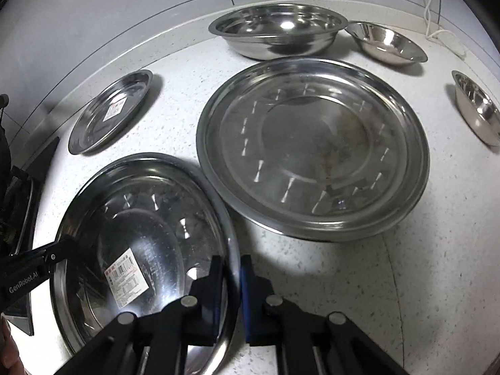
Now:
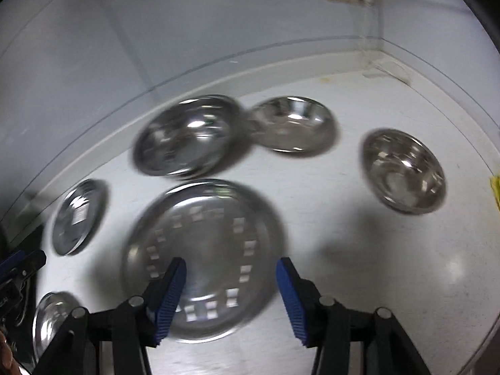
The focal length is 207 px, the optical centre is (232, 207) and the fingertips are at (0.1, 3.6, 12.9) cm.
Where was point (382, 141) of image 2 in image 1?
[464, 84]
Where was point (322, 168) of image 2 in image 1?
[419, 87]
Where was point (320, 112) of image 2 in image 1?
[410, 47]
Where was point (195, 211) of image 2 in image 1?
[304, 85]
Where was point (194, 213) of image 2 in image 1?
[302, 87]
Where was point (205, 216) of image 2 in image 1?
[318, 91]
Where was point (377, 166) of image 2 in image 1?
[465, 100]
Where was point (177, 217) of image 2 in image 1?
[279, 88]
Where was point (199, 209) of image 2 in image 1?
[308, 84]
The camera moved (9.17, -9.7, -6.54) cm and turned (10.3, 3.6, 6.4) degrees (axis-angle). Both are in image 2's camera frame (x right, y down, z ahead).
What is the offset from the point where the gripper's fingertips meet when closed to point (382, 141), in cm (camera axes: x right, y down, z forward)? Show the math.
Match in image 1: (464, 84)
Lens distortion: too large to triangulate
Estimated depth ~ 20.9 cm
Right of the camera ~ 19.7 cm
Down from the camera ~ -8.6 cm
Offset = (right, down, depth) - fingertips = (19.7, -8.6, 20.9) - (0.1, 3.6, 12.9) = (19.6, -12.2, 8.0) cm
Between the fingers? no
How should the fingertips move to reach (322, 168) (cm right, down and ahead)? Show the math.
Match in image 1: (419, 87)
Lens distortion: too large to triangulate
Estimated depth ~ 24.7 cm
Right of the camera ~ 11.7 cm
Down from the camera ~ -5.0 cm
Offset = (right, down, depth) - fingertips = (11.7, -5.0, 24.7) - (0.1, 3.6, 12.9) = (11.6, -8.6, 11.8) cm
Between the fingers? no
